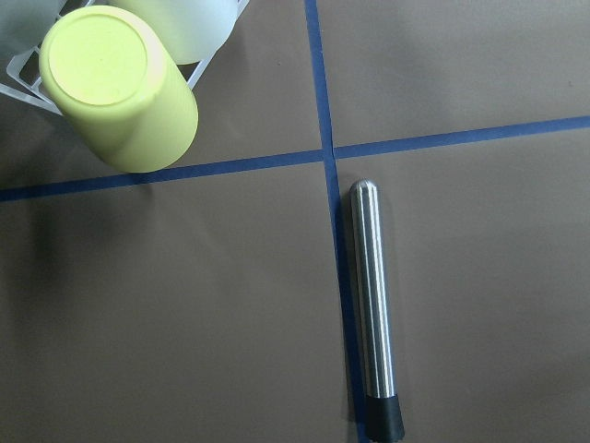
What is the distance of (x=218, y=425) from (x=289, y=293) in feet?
0.417

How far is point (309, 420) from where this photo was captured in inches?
14.16

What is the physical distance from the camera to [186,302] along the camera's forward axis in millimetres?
357

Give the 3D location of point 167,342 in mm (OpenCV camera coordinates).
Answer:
(-107, 99, 358)

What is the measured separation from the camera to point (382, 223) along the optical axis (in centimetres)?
35.0

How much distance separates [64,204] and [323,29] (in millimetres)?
257

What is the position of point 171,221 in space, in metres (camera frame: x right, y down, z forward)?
(-0.103, -0.003, 0.355)

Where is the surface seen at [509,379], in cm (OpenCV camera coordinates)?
(17.9, 13.0, 35.8)

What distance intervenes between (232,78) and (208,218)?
0.381 feet

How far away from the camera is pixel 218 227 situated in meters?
0.355

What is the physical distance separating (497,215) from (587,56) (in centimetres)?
15.0

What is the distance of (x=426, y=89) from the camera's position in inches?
13.85

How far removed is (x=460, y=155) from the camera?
1.159 ft

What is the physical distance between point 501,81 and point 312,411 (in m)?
0.315

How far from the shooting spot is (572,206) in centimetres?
35.4

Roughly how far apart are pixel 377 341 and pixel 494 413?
0.121 m

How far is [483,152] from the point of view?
353 millimetres

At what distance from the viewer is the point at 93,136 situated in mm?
218
